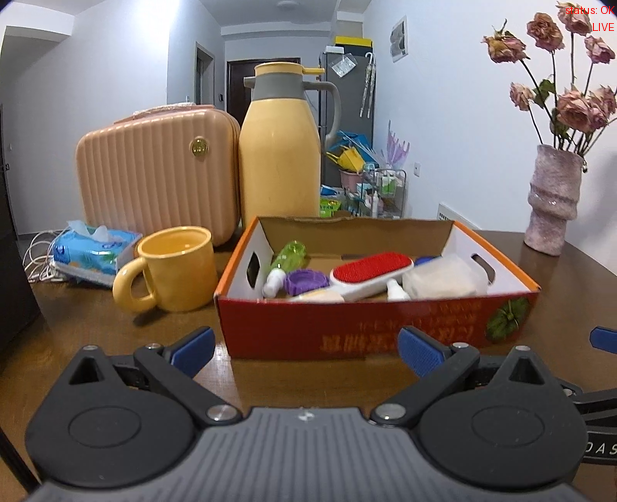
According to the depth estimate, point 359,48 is 2438 mm from the camera.
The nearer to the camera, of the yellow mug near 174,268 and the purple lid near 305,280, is the yellow mug.
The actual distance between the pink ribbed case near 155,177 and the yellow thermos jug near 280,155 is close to 206 mm.
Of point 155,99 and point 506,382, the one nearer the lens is point 506,382.
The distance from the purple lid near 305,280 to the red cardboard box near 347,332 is 126 mm.
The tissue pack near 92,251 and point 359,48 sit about 3178 mm from each other.
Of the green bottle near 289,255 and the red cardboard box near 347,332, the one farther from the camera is the green bottle.
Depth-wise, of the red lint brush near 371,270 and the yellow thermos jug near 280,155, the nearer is the red lint brush.
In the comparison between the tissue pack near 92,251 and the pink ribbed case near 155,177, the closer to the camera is the tissue pack.
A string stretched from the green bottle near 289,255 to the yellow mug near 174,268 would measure 163 mm.
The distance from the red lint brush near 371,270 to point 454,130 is 1301 mm.
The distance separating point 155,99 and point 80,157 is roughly 2348 mm.
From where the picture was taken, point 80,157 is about 368 mm away.
